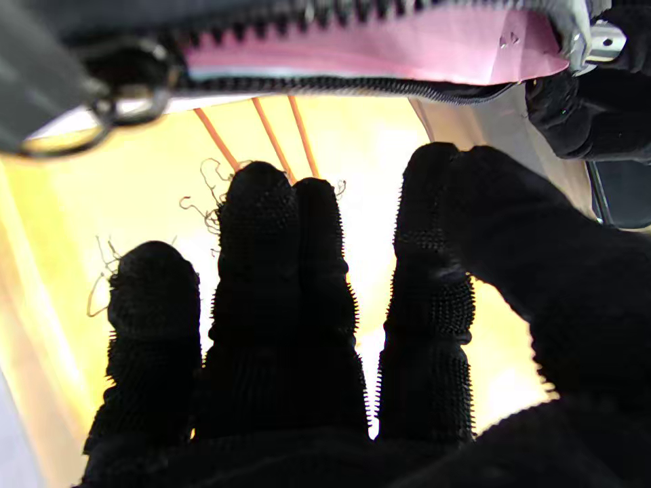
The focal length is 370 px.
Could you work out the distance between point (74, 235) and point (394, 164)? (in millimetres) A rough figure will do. 487
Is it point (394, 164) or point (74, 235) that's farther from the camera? point (394, 164)
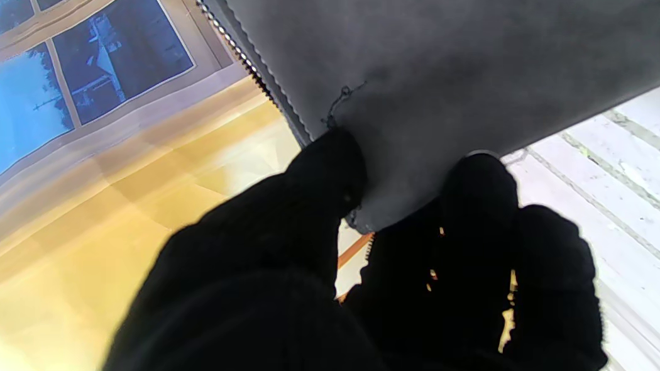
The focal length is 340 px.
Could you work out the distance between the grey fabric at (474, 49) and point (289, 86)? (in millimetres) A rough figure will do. 68
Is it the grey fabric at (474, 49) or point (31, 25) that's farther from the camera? point (31, 25)
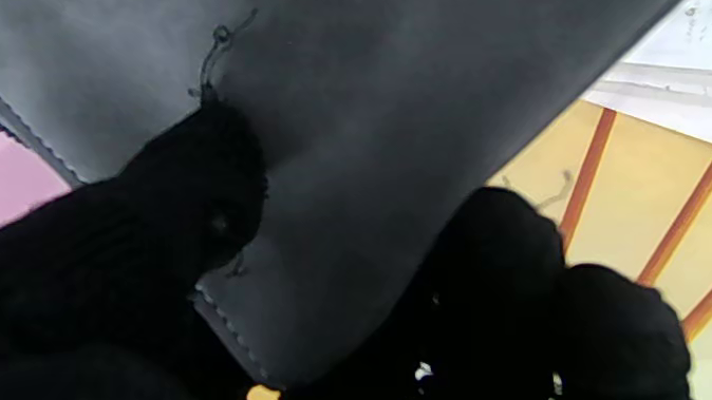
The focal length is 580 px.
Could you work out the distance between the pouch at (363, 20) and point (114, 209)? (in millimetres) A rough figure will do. 69
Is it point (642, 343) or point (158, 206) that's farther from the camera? point (642, 343)
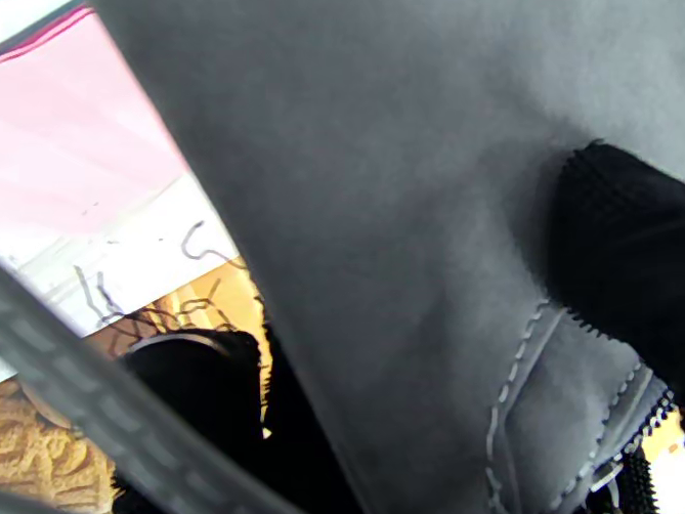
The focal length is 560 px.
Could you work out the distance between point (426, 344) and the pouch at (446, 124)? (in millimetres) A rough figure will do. 36
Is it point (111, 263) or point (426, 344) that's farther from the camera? point (111, 263)
